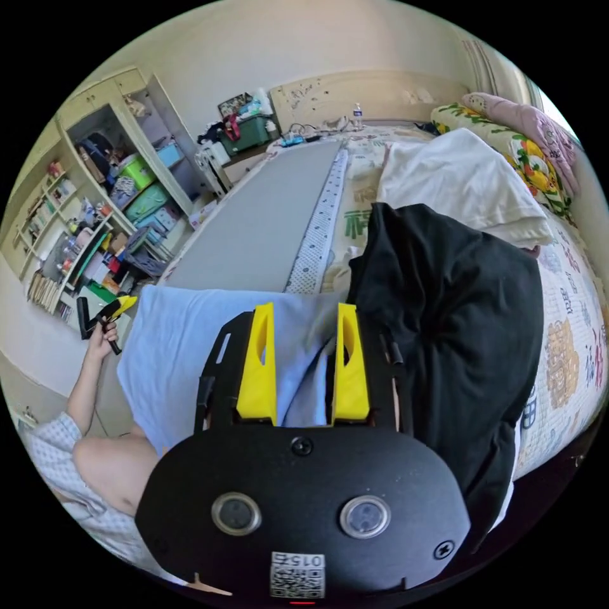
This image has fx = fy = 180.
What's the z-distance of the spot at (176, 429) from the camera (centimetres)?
26.9 centimetres
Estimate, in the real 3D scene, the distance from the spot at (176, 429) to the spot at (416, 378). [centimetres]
44.0 centimetres
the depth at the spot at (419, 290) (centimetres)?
17.7 centimetres
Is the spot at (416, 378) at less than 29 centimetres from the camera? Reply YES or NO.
YES
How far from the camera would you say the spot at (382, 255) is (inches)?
7.3 inches
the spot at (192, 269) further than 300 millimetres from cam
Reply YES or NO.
YES
